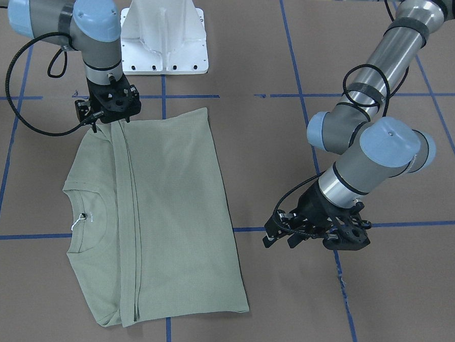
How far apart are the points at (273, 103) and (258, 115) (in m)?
0.066
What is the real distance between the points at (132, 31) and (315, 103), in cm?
57.3
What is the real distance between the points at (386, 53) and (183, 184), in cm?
51.6
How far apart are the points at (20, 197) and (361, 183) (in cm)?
74.4
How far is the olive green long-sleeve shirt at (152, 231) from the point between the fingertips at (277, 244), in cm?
28.7
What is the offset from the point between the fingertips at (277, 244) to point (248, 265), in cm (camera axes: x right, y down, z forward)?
-5.2, 6.0, 6.5
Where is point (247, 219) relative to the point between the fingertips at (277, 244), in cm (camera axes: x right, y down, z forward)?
-4.6, -4.2, 11.1
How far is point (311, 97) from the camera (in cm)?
102.1
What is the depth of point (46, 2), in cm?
60.5
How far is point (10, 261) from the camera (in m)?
0.788
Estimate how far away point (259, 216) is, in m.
0.862
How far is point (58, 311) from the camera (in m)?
0.753
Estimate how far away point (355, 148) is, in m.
0.552
